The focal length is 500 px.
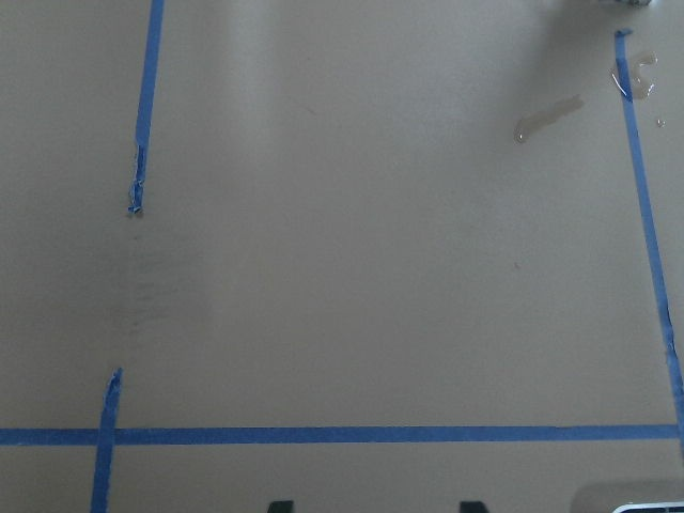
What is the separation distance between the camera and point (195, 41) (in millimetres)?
389

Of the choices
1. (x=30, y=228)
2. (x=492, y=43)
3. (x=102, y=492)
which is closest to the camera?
(x=102, y=492)

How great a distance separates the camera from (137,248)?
1.123 feet

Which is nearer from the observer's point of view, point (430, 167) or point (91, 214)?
point (91, 214)

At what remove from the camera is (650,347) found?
1.229 feet

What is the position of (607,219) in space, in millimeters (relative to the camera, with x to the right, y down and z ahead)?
(212, -32, 398)

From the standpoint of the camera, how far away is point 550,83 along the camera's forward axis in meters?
0.424

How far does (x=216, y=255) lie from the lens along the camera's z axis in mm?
349

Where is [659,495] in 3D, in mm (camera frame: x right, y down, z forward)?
(223, 166, 347)

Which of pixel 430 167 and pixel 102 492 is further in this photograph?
pixel 430 167

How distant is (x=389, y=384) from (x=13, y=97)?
1.109ft

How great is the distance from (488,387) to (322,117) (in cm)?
23.7

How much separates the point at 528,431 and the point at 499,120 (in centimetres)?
24.2

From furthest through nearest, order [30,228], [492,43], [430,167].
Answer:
[492,43], [430,167], [30,228]

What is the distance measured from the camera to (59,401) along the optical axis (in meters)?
0.312

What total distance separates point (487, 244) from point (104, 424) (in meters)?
0.293

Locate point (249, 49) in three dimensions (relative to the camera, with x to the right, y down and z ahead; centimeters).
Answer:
(-7.4, -16.6, 39.4)

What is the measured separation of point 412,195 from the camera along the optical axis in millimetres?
381

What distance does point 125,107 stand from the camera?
36.7 centimetres

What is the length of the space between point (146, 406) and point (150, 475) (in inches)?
1.62

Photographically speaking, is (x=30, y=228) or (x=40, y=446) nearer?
(x=40, y=446)

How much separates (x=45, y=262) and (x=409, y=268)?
25.0 cm

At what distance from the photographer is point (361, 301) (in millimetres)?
354
